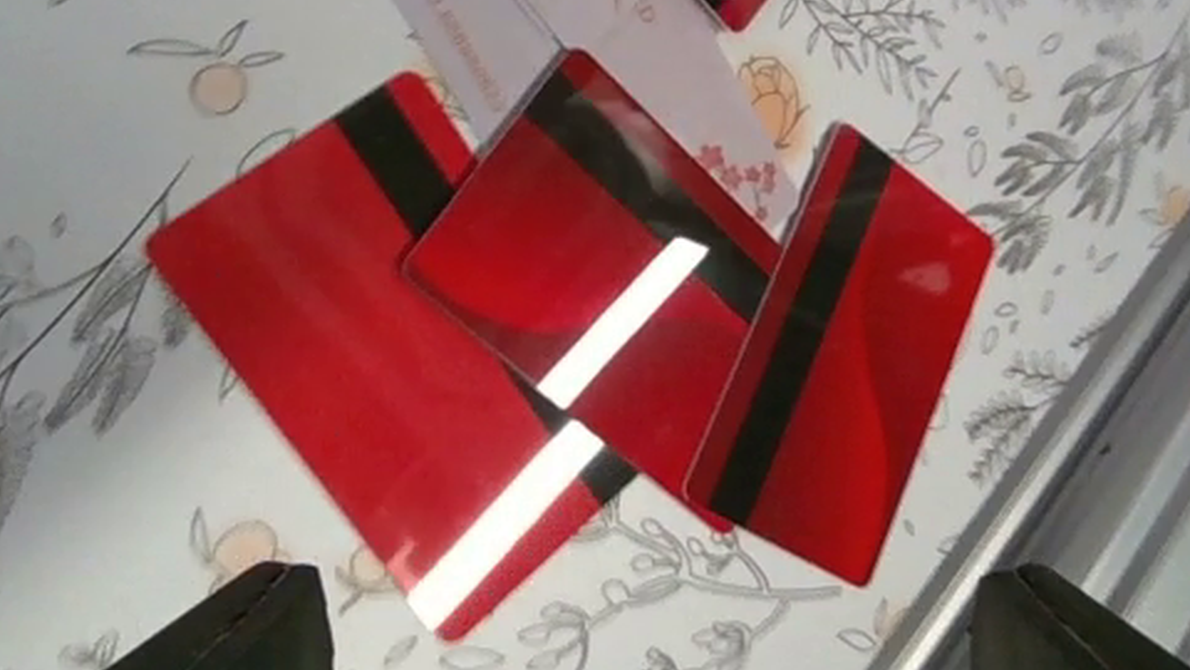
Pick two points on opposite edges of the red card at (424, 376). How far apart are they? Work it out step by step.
Real size ~ 8.4 cm
Opposite edges: (278, 155), (543, 557)
Size in pixels = sqrt((543 - 278)**2 + (557 - 155)**2) = 481 px
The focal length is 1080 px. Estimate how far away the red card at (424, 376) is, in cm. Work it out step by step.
Distance = focal length * real size / size in pixels = 1080 * 8.4 / 481 = 18.9 cm
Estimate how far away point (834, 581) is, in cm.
22.5
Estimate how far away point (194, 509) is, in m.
0.166
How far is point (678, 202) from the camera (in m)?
0.209
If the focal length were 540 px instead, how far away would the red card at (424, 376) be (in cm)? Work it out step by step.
Distance = focal length * real size / size in pixels = 540 * 8.4 / 481 = 9.4 cm
